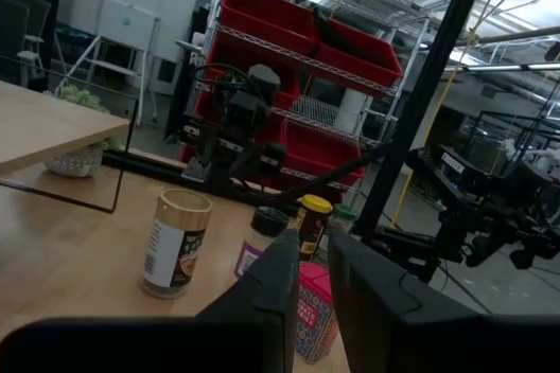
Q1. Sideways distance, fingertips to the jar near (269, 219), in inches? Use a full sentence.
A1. Measured left/right from the fingertips, the jar near (269, 219) sits 1.0 inches to the left.

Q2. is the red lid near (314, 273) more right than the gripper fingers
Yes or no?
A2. Yes.

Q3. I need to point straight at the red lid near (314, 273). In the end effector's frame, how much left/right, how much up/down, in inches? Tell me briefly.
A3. Shift 1.0 inches to the right and 6.5 inches down.

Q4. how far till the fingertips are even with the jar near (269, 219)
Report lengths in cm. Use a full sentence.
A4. Looking down the gripper's axis, the fingertips are behind the jar near (269, 219) by 27.3 centimeters.

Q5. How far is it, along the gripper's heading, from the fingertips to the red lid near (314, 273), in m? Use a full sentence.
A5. Measured along the approach axis, the fingertips are short of the red lid near (314, 273) by 0.225 meters.

